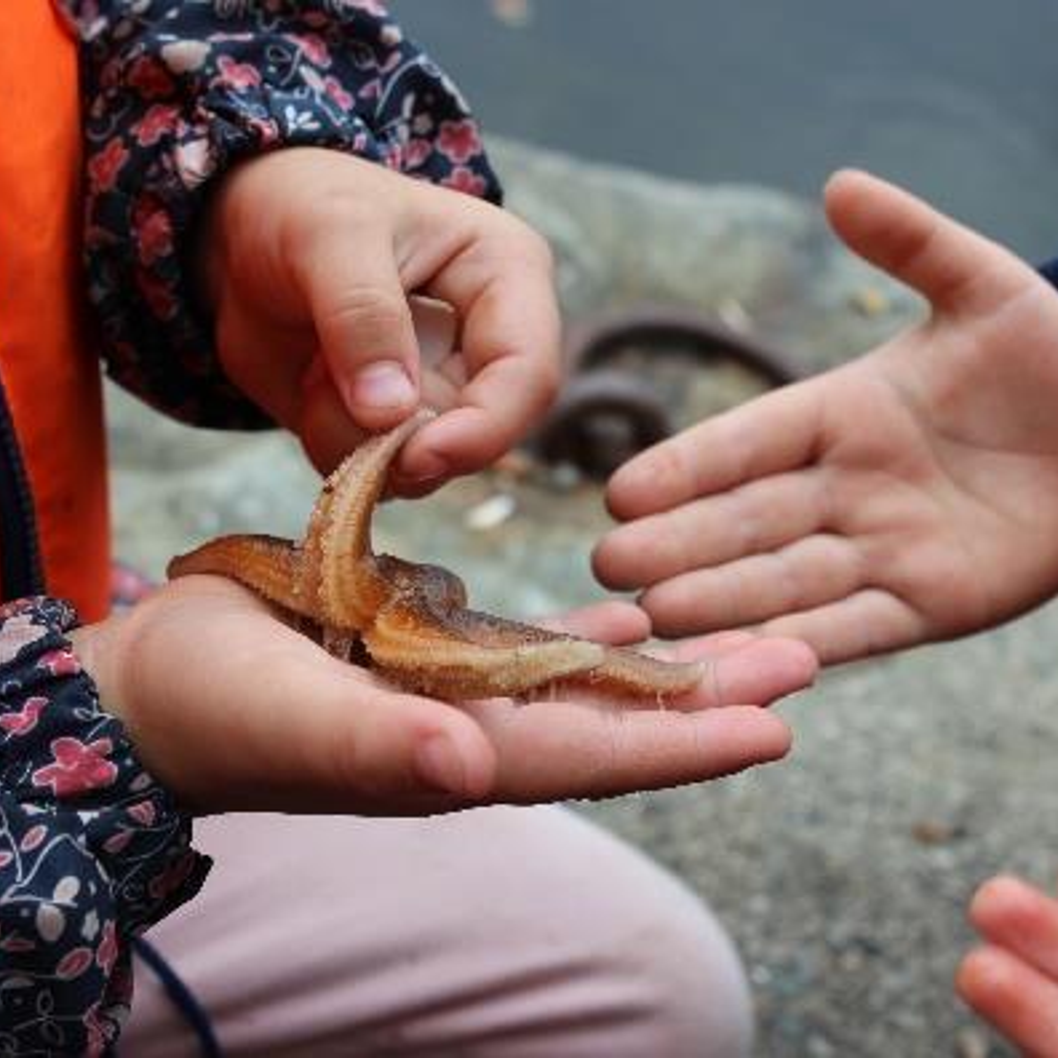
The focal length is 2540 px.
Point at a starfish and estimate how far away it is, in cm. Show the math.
Position in the image: (412, 602)
Edge pixels: (220, 538), (679, 693)
Apparent span = √((679 - 220)² + (693 - 538)²) = 484 px
Real span ≈ 8.7 cm
Depth = focal length × real span / apparent span = 2540 × 8.7 / 484 = 45.7 cm
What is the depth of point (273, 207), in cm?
48.2
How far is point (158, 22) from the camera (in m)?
0.510
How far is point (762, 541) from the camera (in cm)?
57.6
